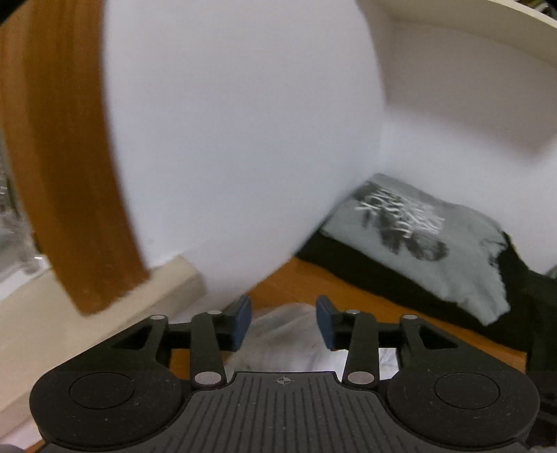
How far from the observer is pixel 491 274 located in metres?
0.31

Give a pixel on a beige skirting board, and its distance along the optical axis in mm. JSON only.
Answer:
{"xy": [119, 313], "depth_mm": 172}

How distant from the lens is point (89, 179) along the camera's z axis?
133 millimetres

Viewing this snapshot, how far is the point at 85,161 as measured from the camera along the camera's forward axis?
126mm

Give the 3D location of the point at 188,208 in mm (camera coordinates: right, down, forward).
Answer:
(-85, -24, 223)

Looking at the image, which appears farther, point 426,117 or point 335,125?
point 426,117

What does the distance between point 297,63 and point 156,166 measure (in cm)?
20.0

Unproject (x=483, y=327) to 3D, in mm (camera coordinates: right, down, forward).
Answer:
(275, 127, 269)

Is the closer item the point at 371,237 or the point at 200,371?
the point at 200,371

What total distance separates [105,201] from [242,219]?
0.530ft

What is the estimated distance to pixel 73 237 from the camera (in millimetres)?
135

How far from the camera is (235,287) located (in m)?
0.33

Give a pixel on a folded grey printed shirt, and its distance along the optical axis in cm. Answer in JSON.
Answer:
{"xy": [428, 240], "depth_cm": 37.4}

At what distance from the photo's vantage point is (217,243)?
0.890 feet

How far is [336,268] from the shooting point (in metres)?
0.38

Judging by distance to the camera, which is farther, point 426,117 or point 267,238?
point 426,117

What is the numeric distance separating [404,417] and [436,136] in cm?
62.1

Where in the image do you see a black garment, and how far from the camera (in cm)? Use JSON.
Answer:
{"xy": [366, 272], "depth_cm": 37.1}

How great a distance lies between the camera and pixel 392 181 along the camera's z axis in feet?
1.85

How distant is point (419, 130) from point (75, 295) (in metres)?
0.67
